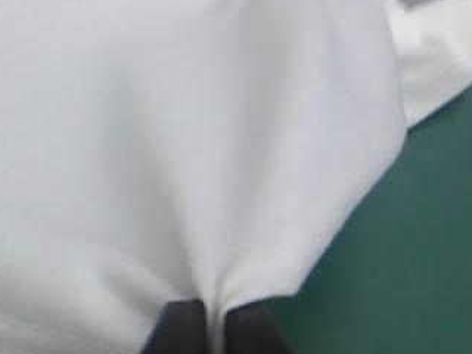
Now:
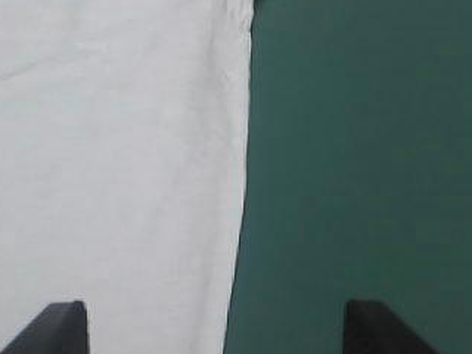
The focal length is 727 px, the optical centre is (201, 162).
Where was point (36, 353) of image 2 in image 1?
on the gripper
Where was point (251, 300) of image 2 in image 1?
out of view
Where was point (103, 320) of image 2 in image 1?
out of view
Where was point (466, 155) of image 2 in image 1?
out of view
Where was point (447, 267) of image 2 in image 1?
out of view
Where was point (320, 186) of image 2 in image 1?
out of view
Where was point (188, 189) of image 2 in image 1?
out of view
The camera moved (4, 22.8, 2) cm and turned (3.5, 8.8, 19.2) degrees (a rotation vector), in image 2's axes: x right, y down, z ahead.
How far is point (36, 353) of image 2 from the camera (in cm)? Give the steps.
Match in image 1: it moves with the camera, so can't triangulate
Depth by eye ≈ 9.8 cm
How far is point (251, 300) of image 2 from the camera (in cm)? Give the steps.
Match in image 1: out of view, so can't triangulate
Depth by eye ≈ 29.9 cm
